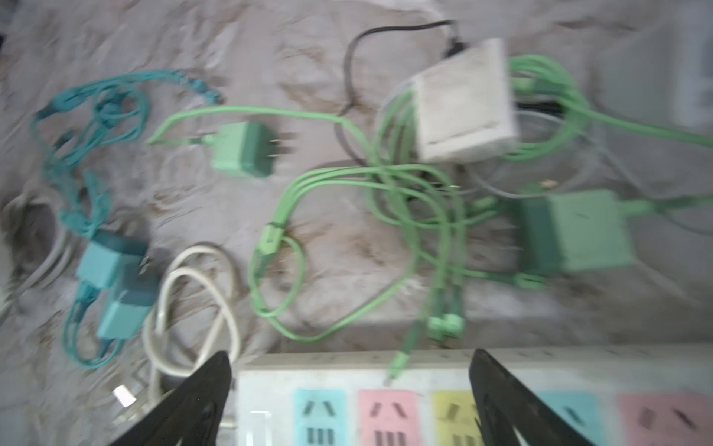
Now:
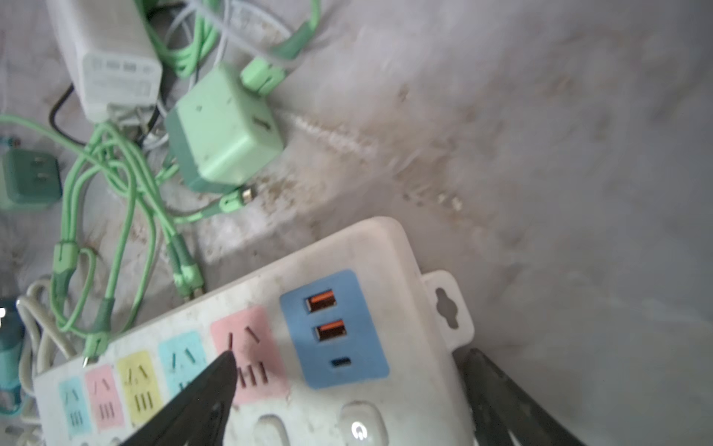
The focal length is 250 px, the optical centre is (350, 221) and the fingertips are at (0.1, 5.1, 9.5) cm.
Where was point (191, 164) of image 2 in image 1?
[556, 254]
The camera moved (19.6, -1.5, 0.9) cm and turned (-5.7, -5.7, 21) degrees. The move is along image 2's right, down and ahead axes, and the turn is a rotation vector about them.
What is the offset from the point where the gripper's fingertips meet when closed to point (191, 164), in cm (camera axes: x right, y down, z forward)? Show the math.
Match in image 1: (556, 254)
Lens distortion: small
With the camera's turn undone = (556, 254) rotated by (5.7, 5.7, -21) degrees = (596, 143)
Parallax in x = 596 - 191 = 405 px
Pixels from centre = 596 - 350 = 246 px
Depth = (focal length * move right - pixels from centre * move ahead) / parallax = (250 * 19.6 - 246 * 0.9) / 405 = (4900 - 221.4) / 405 = 4678.6 / 405 = 11.6 cm
Right of the camera = (x - centre x) * depth / focal length = (191 - 350) * 11.6 / 250 = -7.4 cm
Down from the camera = (y - centre y) * depth / focal length = (164 - 221) * 11.6 / 250 = -2.6 cm
Offset = (right, down, depth) - fingertips = (-7.4, -2.6, 11.6) - (0.1, 5.1, 9.5) = (-7.5, -7.7, 2.1) cm
Between the fingers? no
